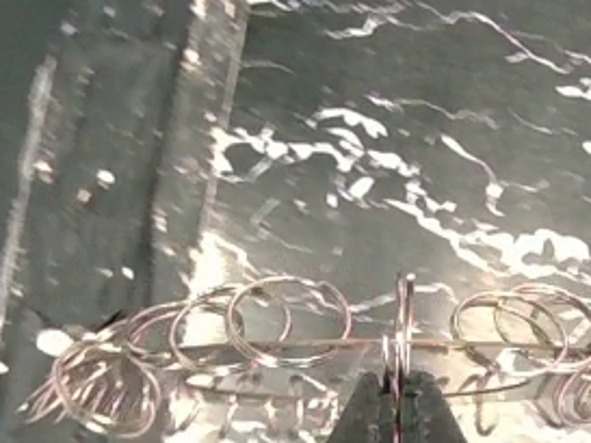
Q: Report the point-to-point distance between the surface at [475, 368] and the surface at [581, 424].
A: approx. 2.5 inches
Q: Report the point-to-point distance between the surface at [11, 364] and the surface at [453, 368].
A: approx. 9.1 inches
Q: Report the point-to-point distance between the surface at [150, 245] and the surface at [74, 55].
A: approx. 4.3 inches
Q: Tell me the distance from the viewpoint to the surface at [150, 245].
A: approx. 18.3 inches
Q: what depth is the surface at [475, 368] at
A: approx. 17.2 inches
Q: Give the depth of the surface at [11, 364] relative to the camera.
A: approx. 18.1 inches
